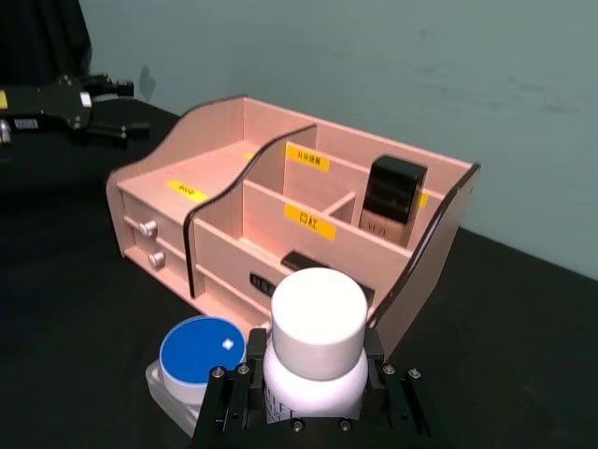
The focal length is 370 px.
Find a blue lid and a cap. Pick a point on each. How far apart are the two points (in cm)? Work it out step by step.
Blue lid: at (202, 343), depth ≈ 23.7 cm
Cap: at (319, 304), depth ≈ 12.9 cm
Offset across the image ≈ 8.4 cm
Depth offset = 23.7 − 12.9 = 10.8 cm
Distance = √(offset across the image² + depth offset²) = √(8.4² + 10.8²) = 13.7 cm
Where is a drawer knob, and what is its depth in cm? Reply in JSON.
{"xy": [156, 259], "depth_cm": 35.1}
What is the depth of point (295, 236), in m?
0.308
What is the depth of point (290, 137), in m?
0.356
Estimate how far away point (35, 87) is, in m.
0.370
